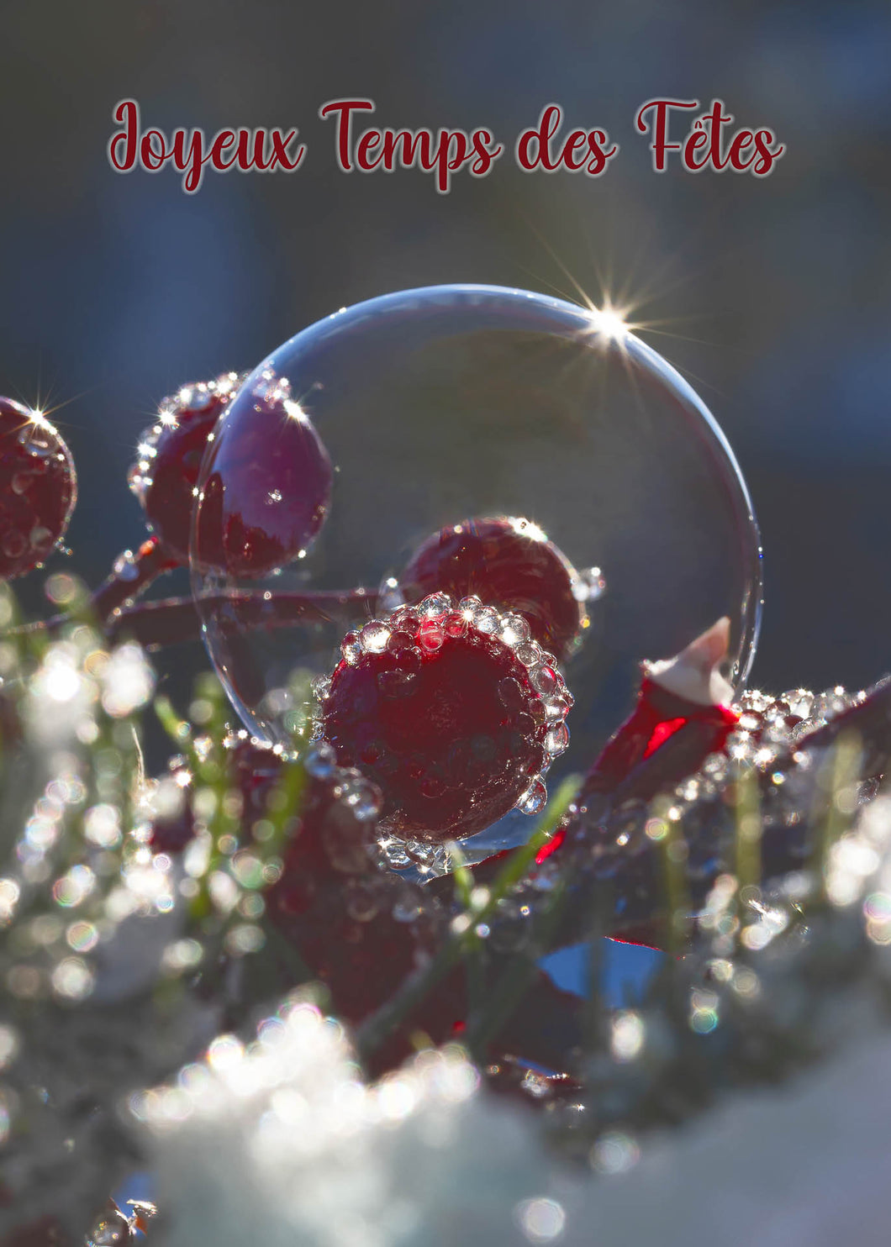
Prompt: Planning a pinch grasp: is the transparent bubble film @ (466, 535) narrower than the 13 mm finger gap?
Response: No

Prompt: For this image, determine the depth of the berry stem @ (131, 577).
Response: From where the picture was taken, the berry stem @ (131, 577) is about 86 mm away.

